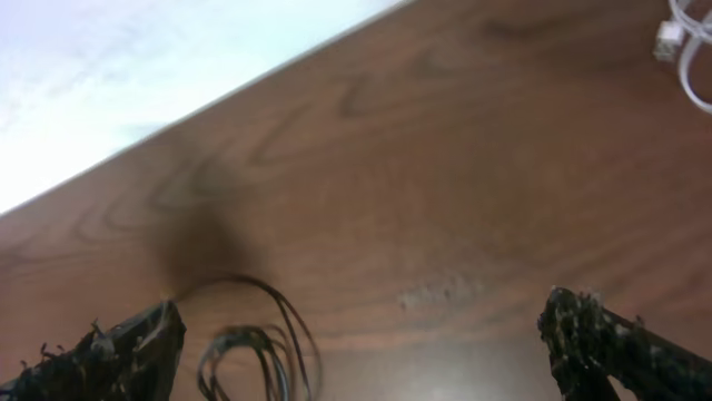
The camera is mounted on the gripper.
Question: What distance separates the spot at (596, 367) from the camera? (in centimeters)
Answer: 7.5 centimeters.

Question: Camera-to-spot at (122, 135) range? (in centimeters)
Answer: 54.1 centimeters.

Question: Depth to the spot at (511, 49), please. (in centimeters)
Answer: 34.1 centimeters.

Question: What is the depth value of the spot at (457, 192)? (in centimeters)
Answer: 34.6 centimeters.

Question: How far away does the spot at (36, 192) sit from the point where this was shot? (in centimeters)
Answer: 66.8 centimeters.

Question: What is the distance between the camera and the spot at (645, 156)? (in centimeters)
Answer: 28.6 centimeters.

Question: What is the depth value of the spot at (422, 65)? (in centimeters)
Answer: 37.8 centimeters.

